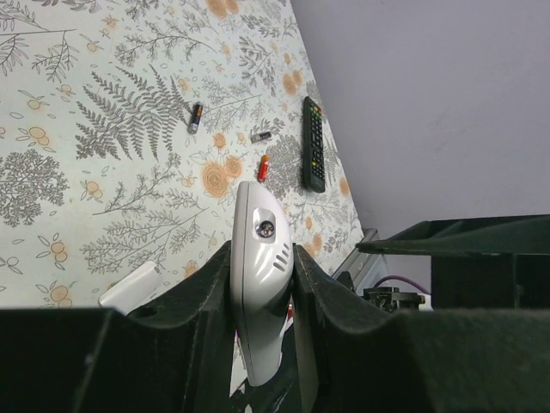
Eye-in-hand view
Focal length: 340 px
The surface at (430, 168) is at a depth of 67.7 centimetres.
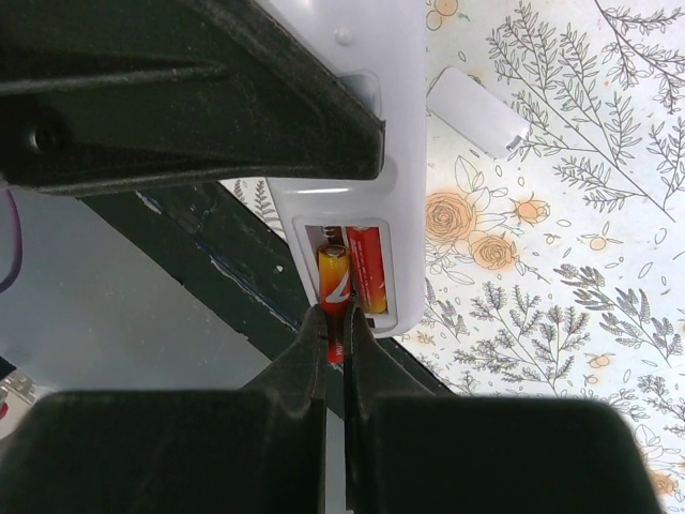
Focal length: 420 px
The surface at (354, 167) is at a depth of 8.9 centimetres.
